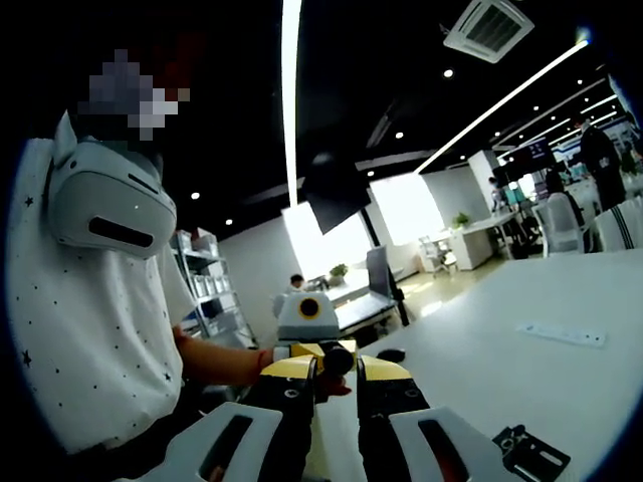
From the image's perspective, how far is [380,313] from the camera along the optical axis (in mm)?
836

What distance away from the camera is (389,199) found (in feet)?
15.74

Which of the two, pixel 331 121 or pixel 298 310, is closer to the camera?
pixel 298 310

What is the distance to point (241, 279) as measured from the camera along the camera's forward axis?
4027 millimetres

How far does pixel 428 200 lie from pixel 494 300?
4871 millimetres

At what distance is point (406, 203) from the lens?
482.1 centimetres

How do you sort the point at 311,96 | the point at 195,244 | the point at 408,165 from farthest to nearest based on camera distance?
1. the point at 408,165
2. the point at 195,244
3. the point at 311,96

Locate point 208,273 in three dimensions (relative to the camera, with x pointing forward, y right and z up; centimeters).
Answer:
(284.5, -186.1, -24.6)

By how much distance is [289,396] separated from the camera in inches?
2.65

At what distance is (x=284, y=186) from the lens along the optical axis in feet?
11.36

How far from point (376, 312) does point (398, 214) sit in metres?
4.36

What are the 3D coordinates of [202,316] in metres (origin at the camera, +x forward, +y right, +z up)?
(1.634, -1.173, -0.540)

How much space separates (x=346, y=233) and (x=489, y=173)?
406.1 centimetres

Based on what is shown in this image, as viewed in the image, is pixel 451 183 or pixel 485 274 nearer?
pixel 485 274

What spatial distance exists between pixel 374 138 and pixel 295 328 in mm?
3955

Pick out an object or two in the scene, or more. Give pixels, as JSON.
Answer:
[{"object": "stopper", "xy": [336, 358]}, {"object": "vise", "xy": [529, 452]}]

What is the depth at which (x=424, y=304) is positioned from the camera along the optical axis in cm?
292.4

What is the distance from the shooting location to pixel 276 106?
2.05m
